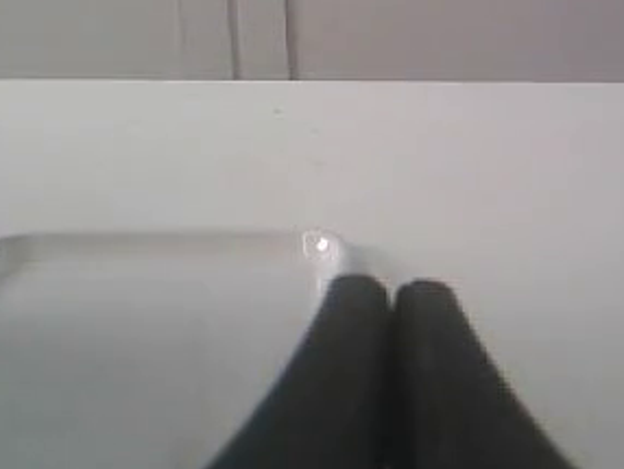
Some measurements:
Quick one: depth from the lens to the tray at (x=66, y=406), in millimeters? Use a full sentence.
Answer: The tray at (x=66, y=406) has a depth from the camera of 468mm.
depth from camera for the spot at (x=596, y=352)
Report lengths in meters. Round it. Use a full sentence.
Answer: The spot at (x=596, y=352) is at a depth of 0.46m.
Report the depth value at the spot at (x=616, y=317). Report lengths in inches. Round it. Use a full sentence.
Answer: Along the camera's viewing axis, the spot at (x=616, y=317) is 19in out.
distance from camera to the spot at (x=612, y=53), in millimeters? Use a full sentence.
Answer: Relative to the camera, the spot at (x=612, y=53) sits at a depth of 900mm.
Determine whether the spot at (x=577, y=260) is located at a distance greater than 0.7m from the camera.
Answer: No
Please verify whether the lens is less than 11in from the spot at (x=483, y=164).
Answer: No
